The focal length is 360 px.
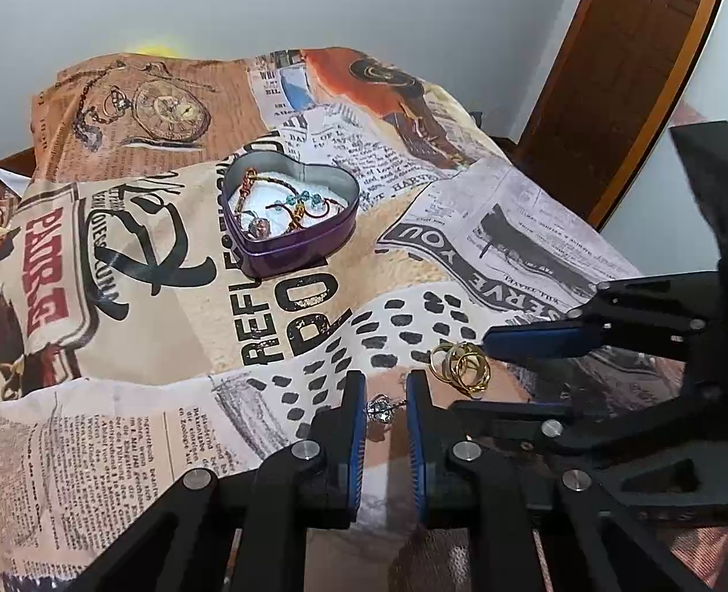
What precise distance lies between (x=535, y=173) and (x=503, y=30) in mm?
911

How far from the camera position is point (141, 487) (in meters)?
0.119

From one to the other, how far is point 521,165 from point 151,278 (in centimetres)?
226.1

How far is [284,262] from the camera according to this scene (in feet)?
0.751

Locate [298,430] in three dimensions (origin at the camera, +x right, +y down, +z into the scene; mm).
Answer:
(-32, 63, 158)

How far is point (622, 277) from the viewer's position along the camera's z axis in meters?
0.289

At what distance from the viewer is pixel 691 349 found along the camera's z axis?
0.097 m

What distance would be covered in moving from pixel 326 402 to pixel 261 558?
0.109 metres

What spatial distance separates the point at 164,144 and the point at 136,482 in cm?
42.5

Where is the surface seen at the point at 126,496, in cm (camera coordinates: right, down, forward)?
(-10.7, 8.8, 11.3)

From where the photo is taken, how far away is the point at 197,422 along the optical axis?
0.506ft

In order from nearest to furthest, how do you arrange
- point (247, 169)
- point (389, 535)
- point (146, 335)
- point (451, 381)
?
1. point (389, 535)
2. point (451, 381)
3. point (146, 335)
4. point (247, 169)

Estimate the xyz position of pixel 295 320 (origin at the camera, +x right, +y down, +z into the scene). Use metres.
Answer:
(-0.041, 0.015, 0.211)

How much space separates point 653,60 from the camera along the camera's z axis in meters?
1.010

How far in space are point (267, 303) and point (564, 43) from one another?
2.252 meters

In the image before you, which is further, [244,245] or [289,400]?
[244,245]

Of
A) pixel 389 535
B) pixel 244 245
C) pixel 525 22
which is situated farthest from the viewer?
pixel 525 22

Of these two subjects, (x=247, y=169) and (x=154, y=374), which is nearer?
(x=154, y=374)

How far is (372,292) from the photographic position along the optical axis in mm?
196

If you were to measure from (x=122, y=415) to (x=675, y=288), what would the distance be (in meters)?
0.280

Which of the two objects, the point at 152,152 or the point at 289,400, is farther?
the point at 152,152

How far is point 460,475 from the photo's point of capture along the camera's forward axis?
0.072 meters

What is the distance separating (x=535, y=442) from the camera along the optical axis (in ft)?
0.346
